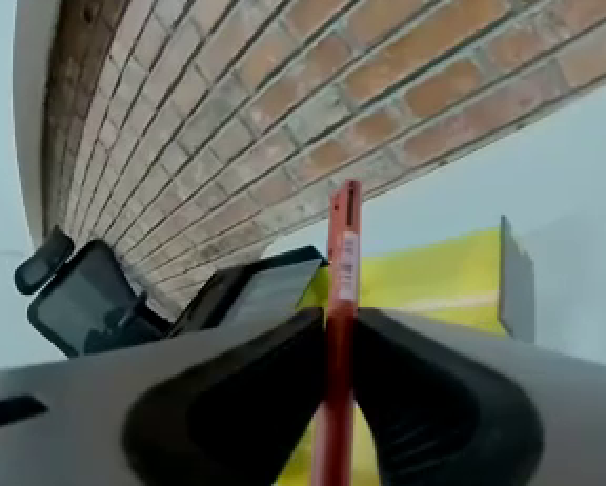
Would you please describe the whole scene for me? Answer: A gripper with dark fingers is in the foreground, with a slim red object between them. Behind it are a bright yellow surface, a black office-style chair and a brick-patterned surface, with pale plain areas around them. The view is tilted and looks curved, as if through a wide-angle lens.
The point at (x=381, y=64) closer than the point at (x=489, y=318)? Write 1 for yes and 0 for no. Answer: 0
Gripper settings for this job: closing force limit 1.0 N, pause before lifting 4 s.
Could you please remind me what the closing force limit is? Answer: The closing force limit is 1.0 N.
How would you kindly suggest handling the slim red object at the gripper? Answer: Grip it gently and keep it steady.
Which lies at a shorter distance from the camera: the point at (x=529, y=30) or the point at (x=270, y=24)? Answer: The point at (x=529, y=30).
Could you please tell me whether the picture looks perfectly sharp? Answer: No, the picture is rather soft, and the nearest parts look blurry.
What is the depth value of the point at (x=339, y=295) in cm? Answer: 12.5 centimeters.
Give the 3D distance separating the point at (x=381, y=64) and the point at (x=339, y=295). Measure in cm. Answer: 33.0 centimeters.
